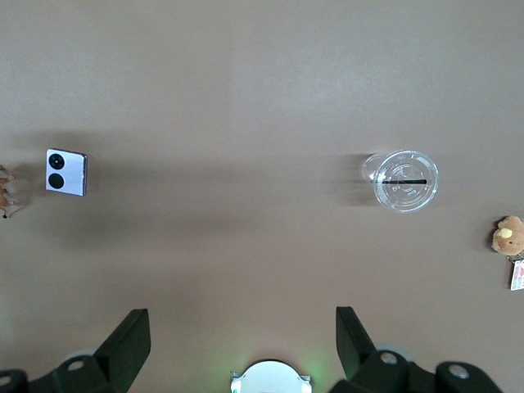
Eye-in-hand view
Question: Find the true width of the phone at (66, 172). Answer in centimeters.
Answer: 8.1 centimeters

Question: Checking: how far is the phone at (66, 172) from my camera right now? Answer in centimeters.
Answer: 62.4 centimeters

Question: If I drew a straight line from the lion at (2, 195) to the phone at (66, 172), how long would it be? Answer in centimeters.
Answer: 14.9 centimeters

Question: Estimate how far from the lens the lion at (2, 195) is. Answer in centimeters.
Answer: 63.9 centimeters

